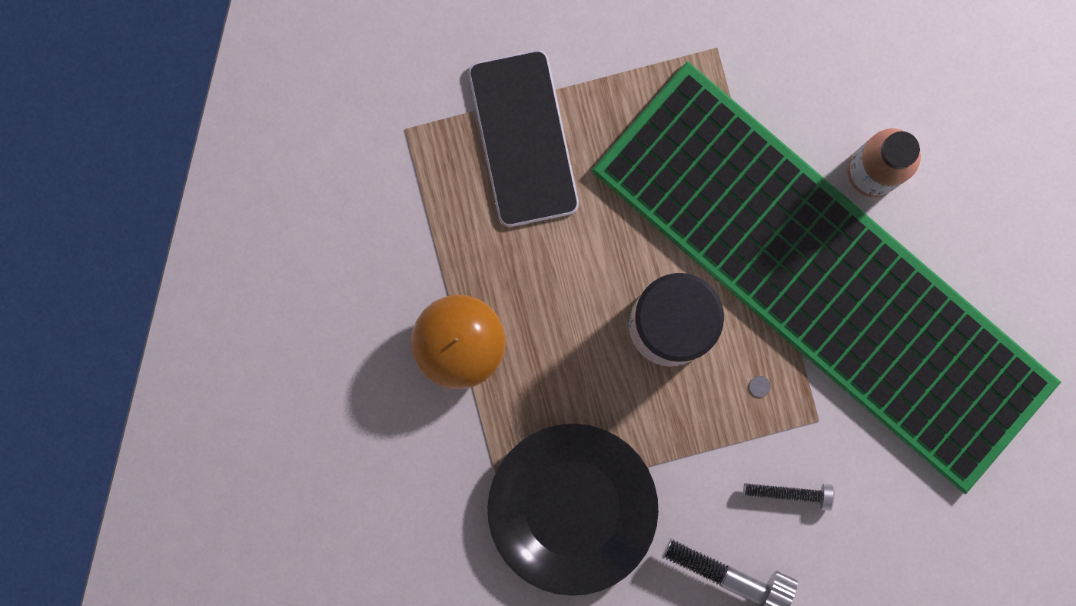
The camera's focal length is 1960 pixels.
Depth estimate for the spot at pixel 845,355, please.
Approximately 1.72 meters
So how far away from us is the keyboard at 826,278 in this picture?
Approximately 1.72 meters
What's the distance to the coin at 759,386 from the camera position?
Approximately 1.73 meters
Find the depth of the spot at pixel 190,130.
Approximately 2.59 meters
